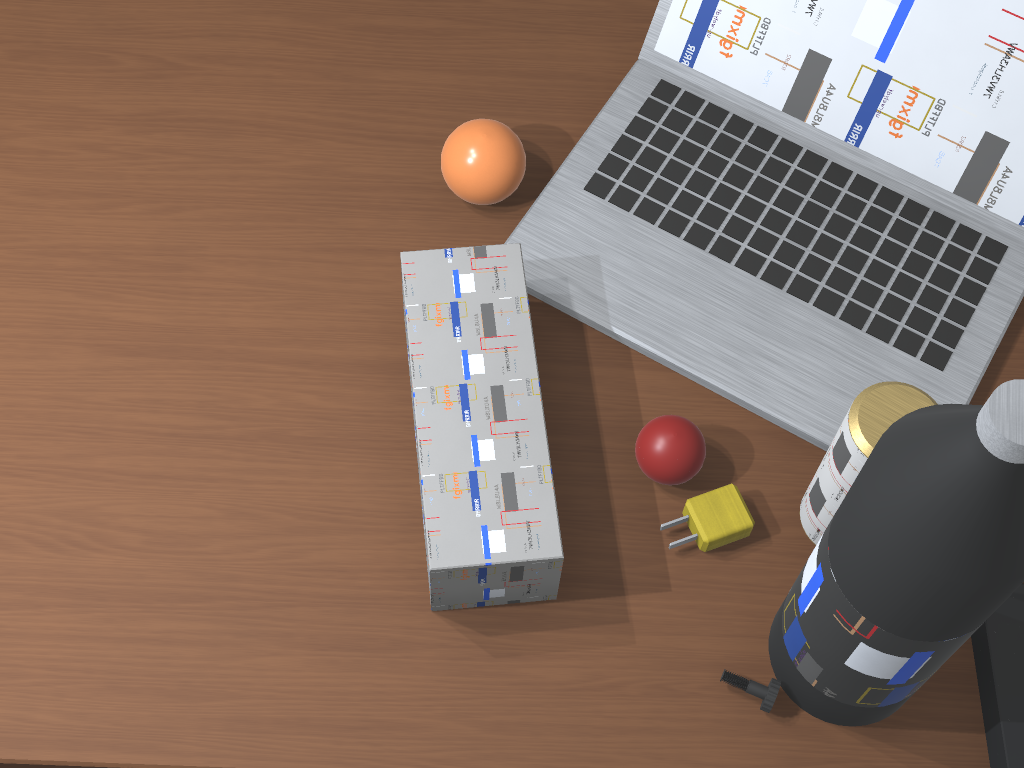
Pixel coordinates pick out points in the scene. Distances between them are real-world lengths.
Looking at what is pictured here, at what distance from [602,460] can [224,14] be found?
1.442 ft

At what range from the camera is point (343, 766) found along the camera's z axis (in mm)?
821

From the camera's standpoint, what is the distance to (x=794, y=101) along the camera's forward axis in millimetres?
1013

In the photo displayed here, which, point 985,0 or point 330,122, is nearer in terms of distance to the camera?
point 985,0

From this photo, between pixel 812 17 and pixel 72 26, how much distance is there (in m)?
0.521

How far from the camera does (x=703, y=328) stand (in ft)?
3.105

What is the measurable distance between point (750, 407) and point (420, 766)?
0.988 ft

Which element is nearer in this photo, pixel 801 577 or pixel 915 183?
pixel 801 577

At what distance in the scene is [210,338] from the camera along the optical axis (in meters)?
0.944

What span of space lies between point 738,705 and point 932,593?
22.0cm

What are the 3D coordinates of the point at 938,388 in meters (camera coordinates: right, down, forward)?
(0.269, 0.003, 0.932)

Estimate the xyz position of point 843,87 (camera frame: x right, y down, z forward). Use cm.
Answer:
(22.3, -20.0, 99.4)

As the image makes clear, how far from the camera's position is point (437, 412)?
84.8 centimetres

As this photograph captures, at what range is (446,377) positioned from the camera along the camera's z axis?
33.80 inches

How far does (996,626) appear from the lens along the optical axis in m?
0.843

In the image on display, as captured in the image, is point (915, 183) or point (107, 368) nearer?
point (107, 368)

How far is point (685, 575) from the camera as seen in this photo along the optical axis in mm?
880
